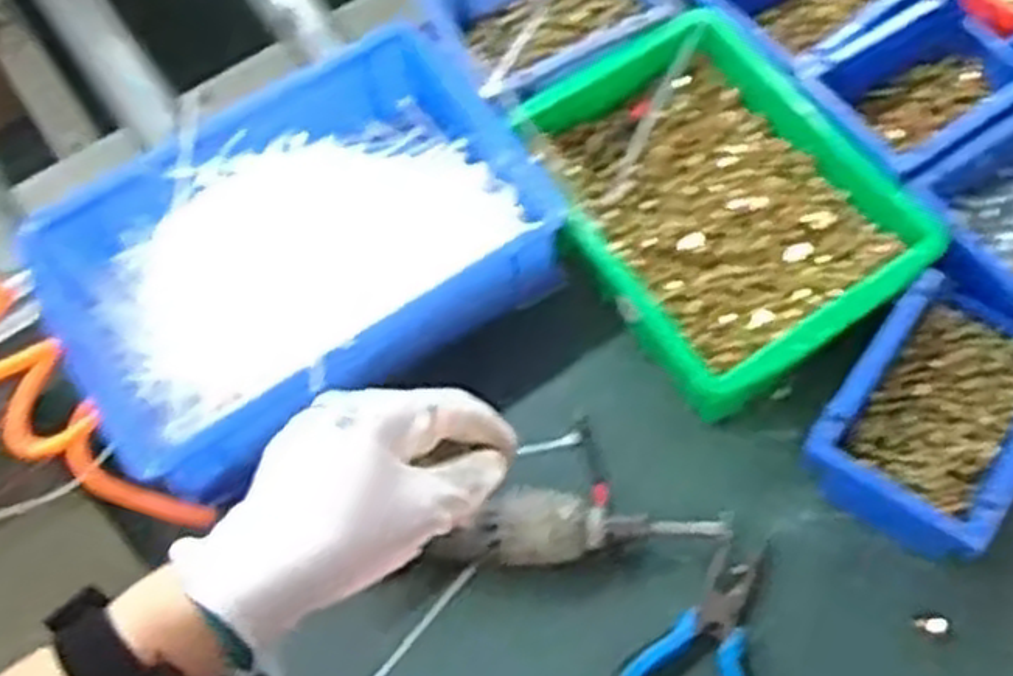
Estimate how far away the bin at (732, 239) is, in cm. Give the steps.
Edge pixels: (622, 45), (832, 340)
Physical size ≈ 23.9 cm
Size in pixels = √((832 − 622)² + (340 − 45)²) = 362 px
Focal length ≈ 1060 px
Depth = focal length × physical size / size in pixels = 1060 × 23.9 / 362 = 70.0 cm
